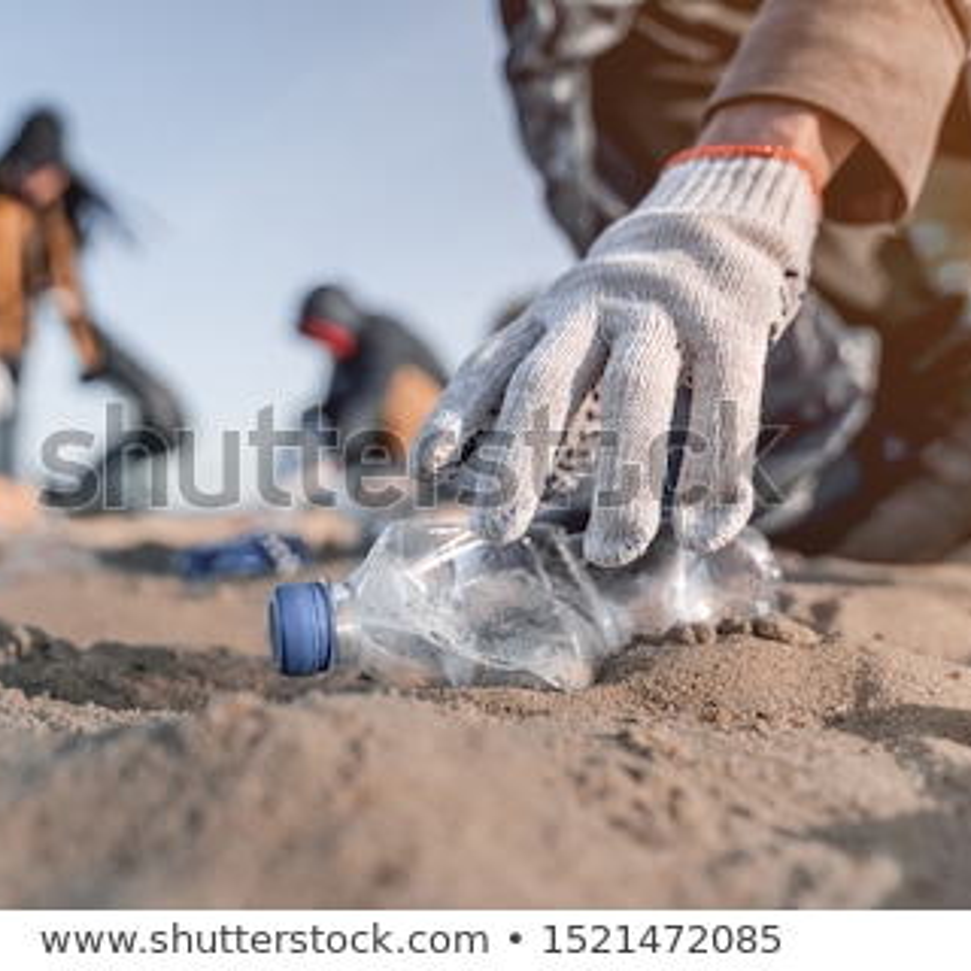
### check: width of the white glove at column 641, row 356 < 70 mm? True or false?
false

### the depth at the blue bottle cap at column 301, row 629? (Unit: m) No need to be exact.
around 0.63 m

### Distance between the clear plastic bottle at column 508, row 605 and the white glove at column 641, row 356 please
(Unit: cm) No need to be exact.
around 12 cm

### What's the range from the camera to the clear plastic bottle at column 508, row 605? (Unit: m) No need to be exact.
around 0.69 m

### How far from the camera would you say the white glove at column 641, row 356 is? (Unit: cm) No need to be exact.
around 62 cm

